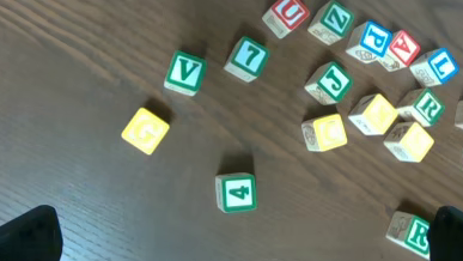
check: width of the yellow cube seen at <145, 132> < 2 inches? Yep
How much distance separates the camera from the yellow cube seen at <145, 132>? The yellow cube seen at <145, 132> has a depth from the camera of 13.0 inches.
